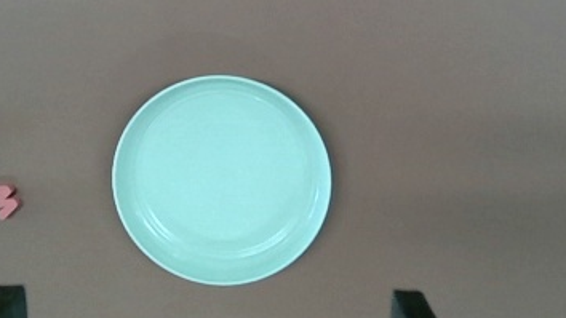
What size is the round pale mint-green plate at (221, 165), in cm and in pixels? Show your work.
True size ≈ 19.8 cm
Edge pixels: (112, 179), (330, 179)
Size in the image = 330 - 112 = 218 px
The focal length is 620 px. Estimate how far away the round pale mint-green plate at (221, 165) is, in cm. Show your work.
Distance from the camera = focal length × true size / size in the image = 620 × 19.8 / 218 = 56.3 cm
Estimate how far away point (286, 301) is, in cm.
59.9
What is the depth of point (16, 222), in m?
0.603
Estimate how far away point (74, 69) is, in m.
0.575
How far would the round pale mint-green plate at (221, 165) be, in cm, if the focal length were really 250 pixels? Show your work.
Distance from the camera = focal length × true size / size in the image = 250 × 19.8 / 218 = 22.7 cm
